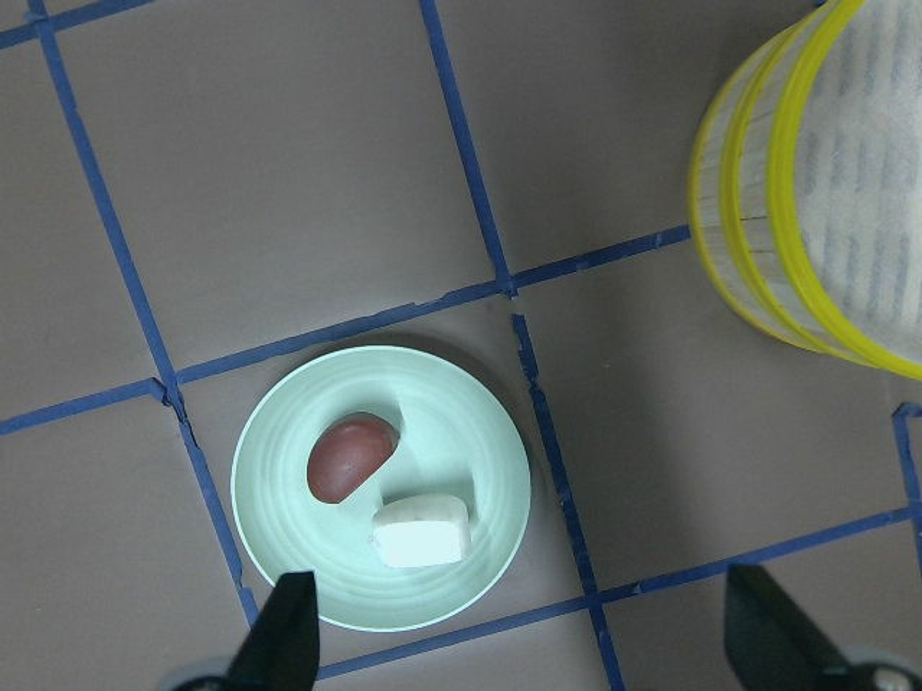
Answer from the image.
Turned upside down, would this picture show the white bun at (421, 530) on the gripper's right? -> Yes
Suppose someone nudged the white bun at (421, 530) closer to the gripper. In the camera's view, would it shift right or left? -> Right
